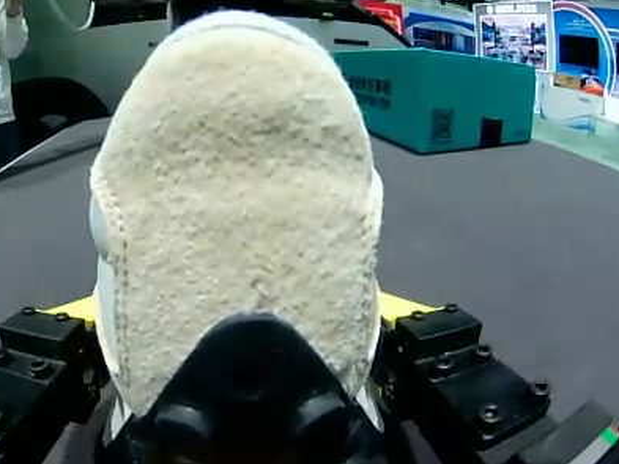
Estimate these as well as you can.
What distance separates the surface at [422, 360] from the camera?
Its depth is about 7.8 centimeters.
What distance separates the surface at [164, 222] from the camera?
Its depth is about 6.2 centimeters.
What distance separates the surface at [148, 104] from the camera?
Its depth is about 5.8 centimeters.
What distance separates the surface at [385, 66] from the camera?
Its depth is about 45.4 centimeters.
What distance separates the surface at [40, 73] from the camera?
Its depth is about 176.3 centimeters.
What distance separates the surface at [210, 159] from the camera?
Its depth is about 6.3 centimeters.
